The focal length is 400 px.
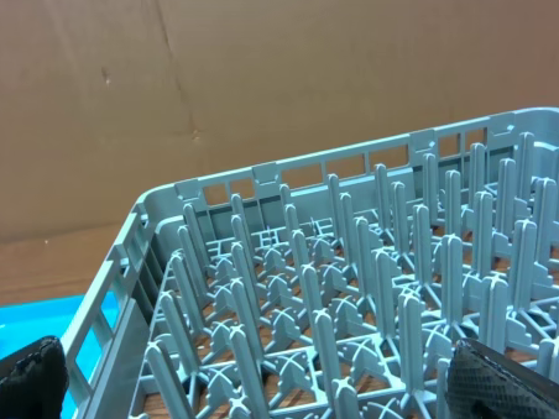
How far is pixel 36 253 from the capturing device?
1.993 ft

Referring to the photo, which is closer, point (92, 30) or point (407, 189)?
point (407, 189)

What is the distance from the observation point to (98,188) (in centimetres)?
63.0

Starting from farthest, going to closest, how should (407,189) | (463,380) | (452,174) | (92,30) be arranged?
1. (92,30)
2. (407,189)
3. (452,174)
4. (463,380)

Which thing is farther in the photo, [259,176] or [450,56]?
[450,56]

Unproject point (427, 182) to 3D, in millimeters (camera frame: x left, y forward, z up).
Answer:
(-166, 462, 30)

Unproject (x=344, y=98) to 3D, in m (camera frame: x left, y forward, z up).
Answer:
(-0.089, 0.562, 0.154)

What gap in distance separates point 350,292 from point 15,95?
1.805 feet

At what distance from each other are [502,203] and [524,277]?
12.1 cm

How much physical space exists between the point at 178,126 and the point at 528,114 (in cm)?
44.5

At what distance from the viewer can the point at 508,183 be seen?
0.408 meters

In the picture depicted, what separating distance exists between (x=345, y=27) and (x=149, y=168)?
0.347 metres

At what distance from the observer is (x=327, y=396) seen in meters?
0.271

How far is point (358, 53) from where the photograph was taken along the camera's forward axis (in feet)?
1.760

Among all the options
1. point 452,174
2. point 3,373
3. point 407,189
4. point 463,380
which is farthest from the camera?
point 407,189

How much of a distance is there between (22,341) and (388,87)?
1.771 feet

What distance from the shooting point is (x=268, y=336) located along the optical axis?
35.4cm

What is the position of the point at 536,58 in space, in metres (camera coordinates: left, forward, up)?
(-0.329, 0.534, 0.194)

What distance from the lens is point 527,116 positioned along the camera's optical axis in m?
0.470

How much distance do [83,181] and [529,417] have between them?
2.181 ft

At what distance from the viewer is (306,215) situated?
1.615 ft

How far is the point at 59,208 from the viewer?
25.50 inches

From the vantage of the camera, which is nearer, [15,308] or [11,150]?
[15,308]
